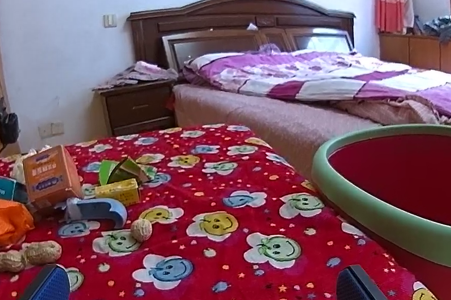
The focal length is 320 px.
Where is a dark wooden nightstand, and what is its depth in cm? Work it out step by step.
Pixel: (136, 107)
Endpoints: (104, 113), (166, 103)
Span in the image = sqrt((166 - 104)**2 + (113 - 103)**2) = 63 px
True span ~ 37.2 cm
Distance from the camera = focal length * true span / span in the image = 320 * 37.2 / 63 = 189.0 cm
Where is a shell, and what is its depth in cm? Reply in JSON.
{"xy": [142, 228], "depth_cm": 22.8}
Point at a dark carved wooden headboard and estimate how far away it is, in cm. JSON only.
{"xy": [268, 10], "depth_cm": 224.8}
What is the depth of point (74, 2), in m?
1.737
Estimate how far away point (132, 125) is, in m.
1.829
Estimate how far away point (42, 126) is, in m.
1.916
